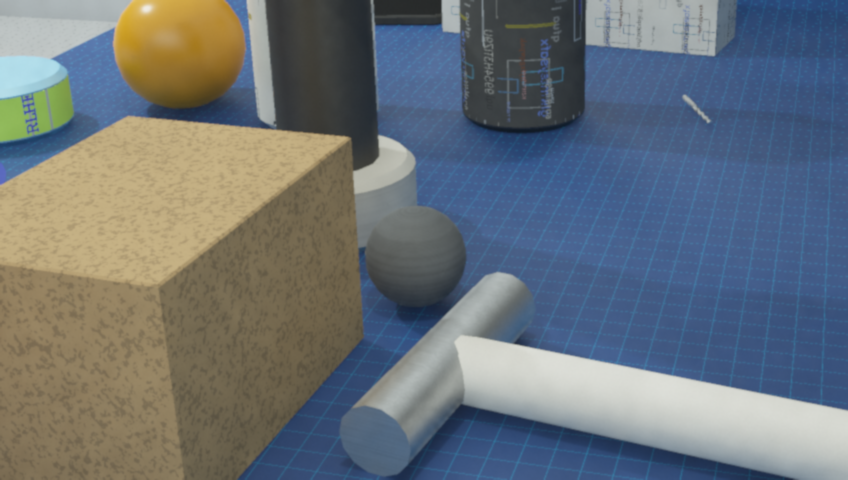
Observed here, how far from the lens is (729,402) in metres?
0.41

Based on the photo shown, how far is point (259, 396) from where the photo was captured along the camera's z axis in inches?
16.99

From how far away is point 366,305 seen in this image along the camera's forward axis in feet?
1.77

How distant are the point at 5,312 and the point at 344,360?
0.481ft

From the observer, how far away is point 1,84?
74.6 centimetres

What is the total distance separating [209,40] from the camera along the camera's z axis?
2.516ft

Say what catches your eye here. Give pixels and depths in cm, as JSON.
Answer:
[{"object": "ball", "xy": [415, 256], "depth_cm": 51.1}]

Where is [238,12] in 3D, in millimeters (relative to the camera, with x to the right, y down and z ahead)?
(-153, -188, 1041)

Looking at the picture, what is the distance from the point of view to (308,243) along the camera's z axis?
1.488 feet

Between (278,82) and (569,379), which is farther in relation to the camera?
(278,82)

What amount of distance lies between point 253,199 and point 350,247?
0.07 m

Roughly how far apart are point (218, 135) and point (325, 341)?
0.09m

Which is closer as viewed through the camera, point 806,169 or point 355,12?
point 355,12

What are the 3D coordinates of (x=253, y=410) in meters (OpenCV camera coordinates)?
(-0.058, 0.058, 0.428)

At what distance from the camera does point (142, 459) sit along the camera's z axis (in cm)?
39.4

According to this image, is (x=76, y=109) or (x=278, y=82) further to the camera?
(x=76, y=109)

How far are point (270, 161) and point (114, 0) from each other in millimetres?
3632

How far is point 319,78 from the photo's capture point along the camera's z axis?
1.865 feet
